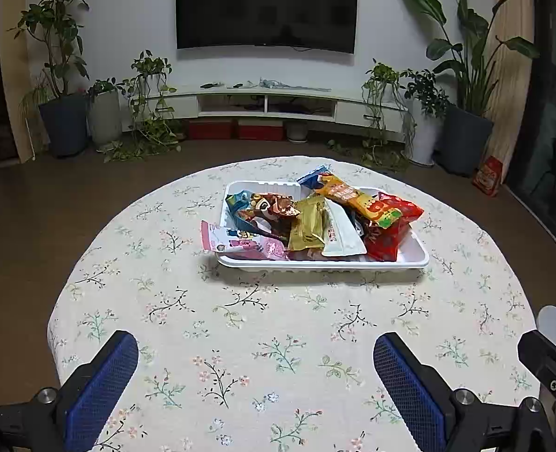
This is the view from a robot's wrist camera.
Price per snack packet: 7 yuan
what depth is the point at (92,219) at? 128.6 cm.
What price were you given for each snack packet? 7 yuan
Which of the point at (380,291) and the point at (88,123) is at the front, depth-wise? The point at (380,291).
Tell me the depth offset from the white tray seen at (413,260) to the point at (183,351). -11.6 cm.
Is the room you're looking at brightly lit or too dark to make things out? Brightly lit
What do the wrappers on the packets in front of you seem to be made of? They seem to be made of thin, shiny plastic or foil.
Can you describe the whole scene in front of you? I'm looking at a rounded table with a floral covering, and on it is a white tray full of packets in colourful wrappers. Behind it, a dark screen hangs on the wall above a long, low white cabinet. Leafy potted plants stand on both sides of the room.
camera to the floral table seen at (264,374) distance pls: 24.1 cm.
